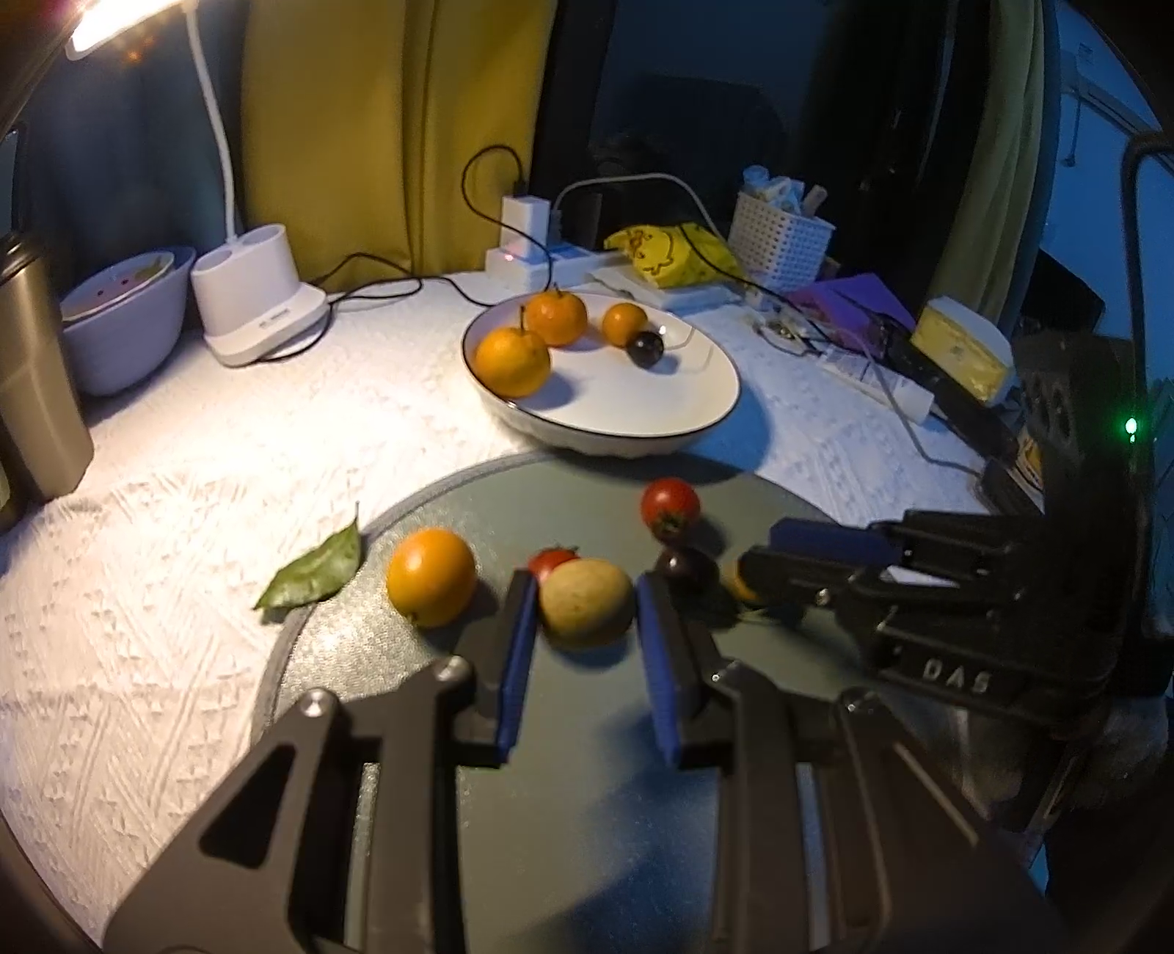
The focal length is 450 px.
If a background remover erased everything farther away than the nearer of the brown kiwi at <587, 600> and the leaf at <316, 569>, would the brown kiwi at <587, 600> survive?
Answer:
Yes
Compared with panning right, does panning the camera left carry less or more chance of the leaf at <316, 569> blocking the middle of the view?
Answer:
More
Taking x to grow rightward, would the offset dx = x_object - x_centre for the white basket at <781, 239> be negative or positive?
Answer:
Positive
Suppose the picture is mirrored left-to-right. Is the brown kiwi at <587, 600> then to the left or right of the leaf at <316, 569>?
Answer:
Left
